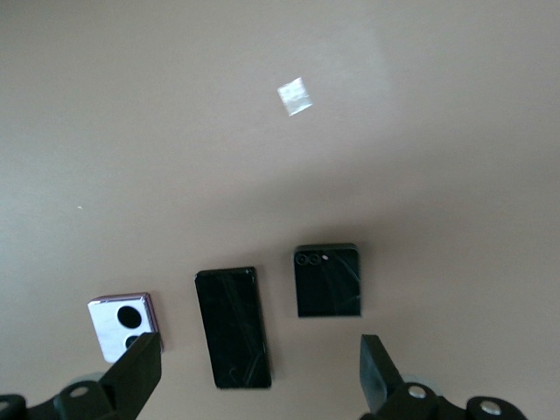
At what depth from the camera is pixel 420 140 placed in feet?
1.106

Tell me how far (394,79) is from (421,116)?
0.045 metres

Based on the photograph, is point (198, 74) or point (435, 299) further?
point (435, 299)

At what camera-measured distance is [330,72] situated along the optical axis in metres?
0.331

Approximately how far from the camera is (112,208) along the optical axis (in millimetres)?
393

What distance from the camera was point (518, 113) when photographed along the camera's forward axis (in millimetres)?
321

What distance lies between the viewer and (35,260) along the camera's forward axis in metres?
0.423

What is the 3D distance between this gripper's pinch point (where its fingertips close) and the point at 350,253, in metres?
0.213

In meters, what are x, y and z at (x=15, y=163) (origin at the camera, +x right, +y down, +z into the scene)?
(-0.312, -0.059, 0.392)

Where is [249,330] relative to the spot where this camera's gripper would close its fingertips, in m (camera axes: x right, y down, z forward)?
(-0.029, 0.075, 0.236)

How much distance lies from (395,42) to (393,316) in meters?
0.288

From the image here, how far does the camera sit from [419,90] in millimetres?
326

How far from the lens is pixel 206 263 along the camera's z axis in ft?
1.308

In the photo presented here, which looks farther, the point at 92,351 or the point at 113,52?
the point at 92,351

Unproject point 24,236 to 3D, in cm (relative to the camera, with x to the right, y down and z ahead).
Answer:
(-31.9, 2.8, 41.5)

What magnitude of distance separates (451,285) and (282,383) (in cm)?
23.7

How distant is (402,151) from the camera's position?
342mm

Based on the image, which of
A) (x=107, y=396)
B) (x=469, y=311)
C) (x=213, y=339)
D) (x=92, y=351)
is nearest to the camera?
(x=107, y=396)

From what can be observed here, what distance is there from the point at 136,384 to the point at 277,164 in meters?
0.265

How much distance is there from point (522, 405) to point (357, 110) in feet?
1.276

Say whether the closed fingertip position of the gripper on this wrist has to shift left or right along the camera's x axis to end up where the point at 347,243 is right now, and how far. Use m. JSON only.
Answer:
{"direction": "right", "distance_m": 0.081}

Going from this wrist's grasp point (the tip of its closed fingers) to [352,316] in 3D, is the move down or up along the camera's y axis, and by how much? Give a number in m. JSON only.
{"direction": "down", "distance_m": 0.052}

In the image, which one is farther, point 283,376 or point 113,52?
point 283,376

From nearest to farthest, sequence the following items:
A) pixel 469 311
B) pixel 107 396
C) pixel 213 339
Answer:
pixel 107 396, pixel 469 311, pixel 213 339

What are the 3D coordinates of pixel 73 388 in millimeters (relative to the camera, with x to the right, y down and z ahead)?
(-67, 56, 107)

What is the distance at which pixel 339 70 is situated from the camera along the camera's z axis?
0.330 m

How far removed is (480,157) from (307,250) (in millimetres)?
197
